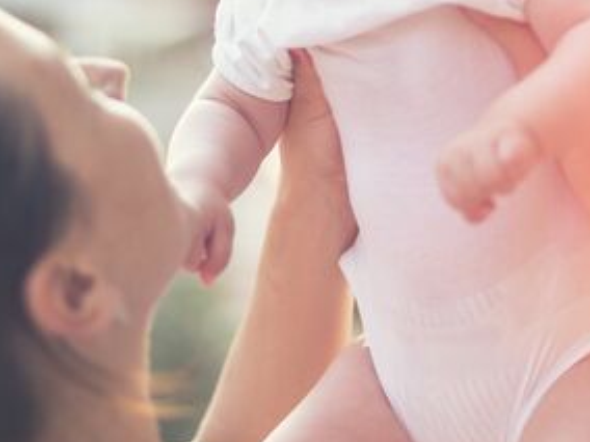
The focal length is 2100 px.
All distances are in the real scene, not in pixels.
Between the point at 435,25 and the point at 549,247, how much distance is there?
0.12 m

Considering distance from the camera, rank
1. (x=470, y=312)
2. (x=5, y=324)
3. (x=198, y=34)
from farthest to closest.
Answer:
(x=198, y=34) > (x=470, y=312) > (x=5, y=324)

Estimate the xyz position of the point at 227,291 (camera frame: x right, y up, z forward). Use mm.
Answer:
(-365, -381, 11337)

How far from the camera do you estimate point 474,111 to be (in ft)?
3.37

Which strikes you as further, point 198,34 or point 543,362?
point 198,34

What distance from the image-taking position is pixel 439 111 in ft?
3.38

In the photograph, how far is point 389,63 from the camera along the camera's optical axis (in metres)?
1.03

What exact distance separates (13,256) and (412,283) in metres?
0.26

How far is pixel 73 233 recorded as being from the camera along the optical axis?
35.0 inches

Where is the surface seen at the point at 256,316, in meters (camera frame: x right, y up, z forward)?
(-0.02, -0.05, 1.16)

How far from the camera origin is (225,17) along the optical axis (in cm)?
112

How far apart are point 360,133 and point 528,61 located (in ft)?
0.35

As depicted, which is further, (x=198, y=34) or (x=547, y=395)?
(x=198, y=34)

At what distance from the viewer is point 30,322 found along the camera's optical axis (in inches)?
34.8

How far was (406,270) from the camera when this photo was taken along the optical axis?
3.50 ft

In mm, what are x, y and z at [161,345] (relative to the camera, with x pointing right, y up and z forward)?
(-689, -640, 10790)

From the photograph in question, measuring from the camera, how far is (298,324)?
116cm

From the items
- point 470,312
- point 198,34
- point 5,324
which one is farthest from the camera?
point 198,34

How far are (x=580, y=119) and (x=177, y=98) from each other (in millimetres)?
14030

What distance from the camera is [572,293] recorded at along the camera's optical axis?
1033mm

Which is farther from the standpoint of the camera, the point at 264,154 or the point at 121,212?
the point at 264,154

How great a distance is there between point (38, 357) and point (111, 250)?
6 cm

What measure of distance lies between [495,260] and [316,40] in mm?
140
